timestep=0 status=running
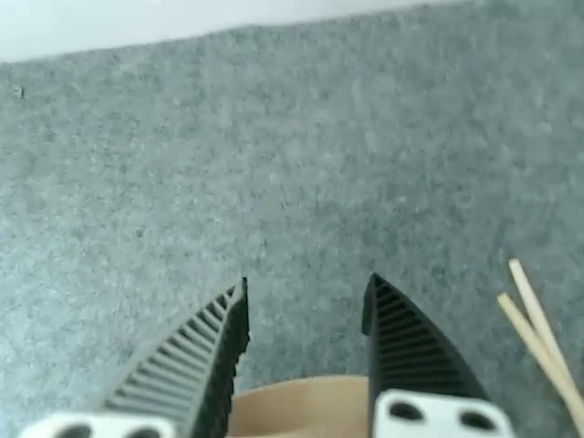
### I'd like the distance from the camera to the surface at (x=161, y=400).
The estimated depth of the surface at (x=161, y=400) from the camera is 7.9cm.

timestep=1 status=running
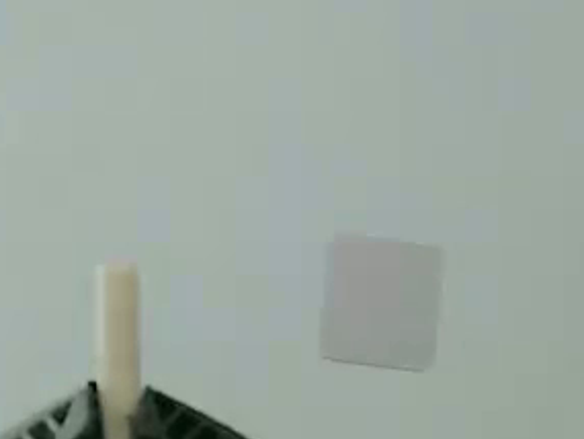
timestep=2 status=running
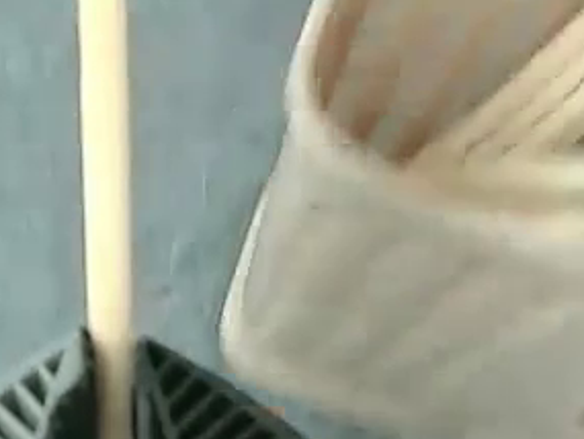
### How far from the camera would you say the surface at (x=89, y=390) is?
The surface at (x=89, y=390) appears at a camera distance of 12.1cm.

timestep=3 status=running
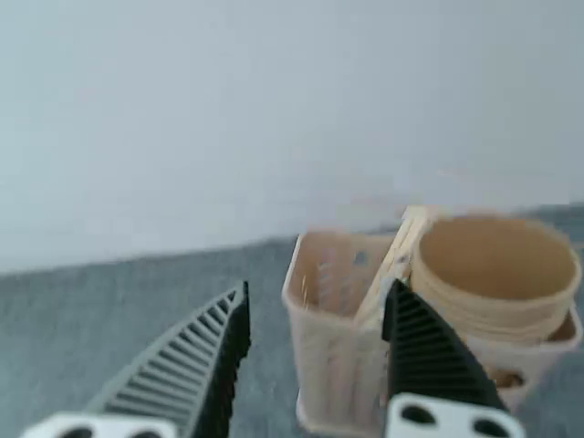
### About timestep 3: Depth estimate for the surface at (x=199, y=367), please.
The surface at (x=199, y=367) sits 8.9cm from the camera.

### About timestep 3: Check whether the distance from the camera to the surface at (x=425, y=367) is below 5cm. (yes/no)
no

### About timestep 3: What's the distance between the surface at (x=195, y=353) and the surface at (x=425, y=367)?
The distance separating the surface at (x=195, y=353) and the surface at (x=425, y=367) is roughly 5.0cm.

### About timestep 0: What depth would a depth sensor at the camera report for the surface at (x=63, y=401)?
In camera coordinates, the surface at (x=63, y=401) has a depth of 20.4cm.

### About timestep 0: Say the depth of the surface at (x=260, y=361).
Judging by eye, the surface at (x=260, y=361) is 19.6cm from the camera.

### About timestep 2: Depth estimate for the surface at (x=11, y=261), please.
Seen from the camera, the surface at (x=11, y=261) lies at a depth of 27.5cm.

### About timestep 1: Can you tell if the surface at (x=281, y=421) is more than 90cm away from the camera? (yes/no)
no

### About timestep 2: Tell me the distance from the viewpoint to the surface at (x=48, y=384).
The surface at (x=48, y=384) sits 11.5cm from the camera.

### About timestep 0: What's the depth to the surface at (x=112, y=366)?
The surface at (x=112, y=366) has a depth from the camera of 20.4cm.

